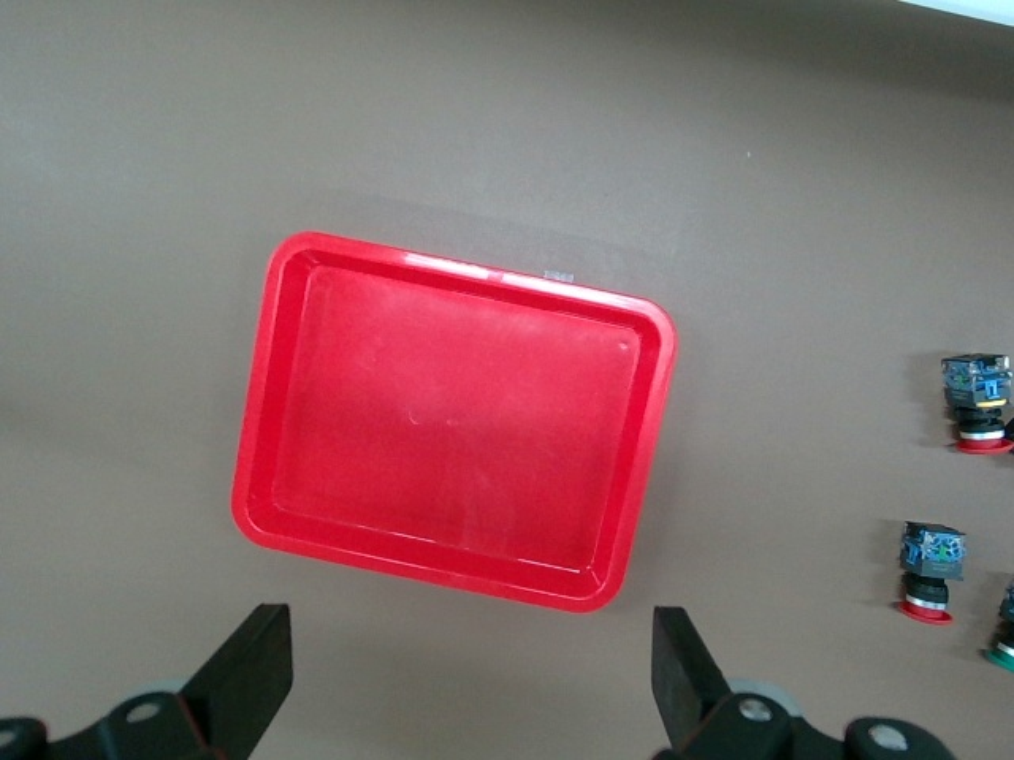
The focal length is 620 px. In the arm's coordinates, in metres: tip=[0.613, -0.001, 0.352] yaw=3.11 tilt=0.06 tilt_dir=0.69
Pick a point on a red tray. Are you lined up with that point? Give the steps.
Red tray: pixel (453, 421)
Spot straight below the gripper: (517, 407)
Error right in the picture ≈ -0.055 m
Error up in the picture ≈ -0.012 m
Picture right, in the arm's axes = (cos(yaw), sin(yaw)) = (cos(3.11), sin(3.11)) = (-1.000, 0.032)
Picture up, in the arm's axes = (-sin(yaw), cos(yaw)) = (-0.032, -1.000)
Move = error right * picture right + error up * picture up = -0.055 * (-1.000, 0.032) + (-0.012) * (-0.032, -1.000) = (0.055, 0.010) m
New position = tip + move = (0.613, -0.001) + (0.055, 0.010) = (0.668, 0.009) m
Length of the move = sqrt(0.055^2 + 0.010^2) = 0.056 m
Lined up (within 0.02 m)? 0.056 >= 0.02, so no
